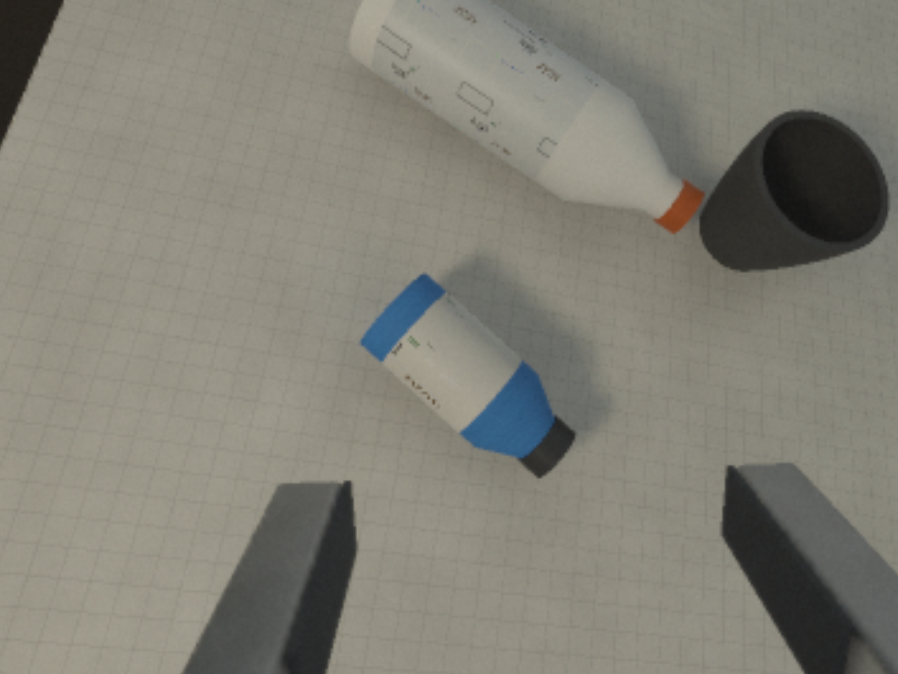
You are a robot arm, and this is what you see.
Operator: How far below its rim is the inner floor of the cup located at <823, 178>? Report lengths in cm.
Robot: 7.8 centimeters
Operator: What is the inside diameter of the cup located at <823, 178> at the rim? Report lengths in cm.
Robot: 7.5 centimeters
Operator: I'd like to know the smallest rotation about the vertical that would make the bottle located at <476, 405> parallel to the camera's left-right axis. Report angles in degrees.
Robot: 41 deg
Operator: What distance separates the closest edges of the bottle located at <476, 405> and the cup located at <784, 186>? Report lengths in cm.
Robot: 14.4 centimeters
